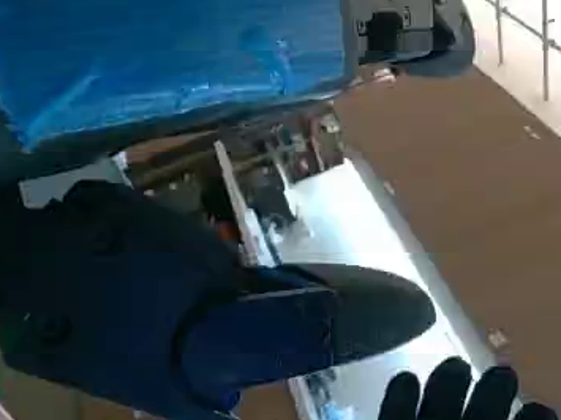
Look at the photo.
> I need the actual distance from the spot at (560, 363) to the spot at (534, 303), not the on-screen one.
28 centimetres
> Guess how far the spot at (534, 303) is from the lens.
224 centimetres
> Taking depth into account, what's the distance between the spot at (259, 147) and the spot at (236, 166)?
24 centimetres
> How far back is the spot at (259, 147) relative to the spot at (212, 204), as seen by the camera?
65 centimetres
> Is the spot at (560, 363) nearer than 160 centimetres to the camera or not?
No
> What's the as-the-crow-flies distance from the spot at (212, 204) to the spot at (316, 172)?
76 centimetres
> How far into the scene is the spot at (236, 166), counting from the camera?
387 centimetres
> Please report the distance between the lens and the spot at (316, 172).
382 centimetres
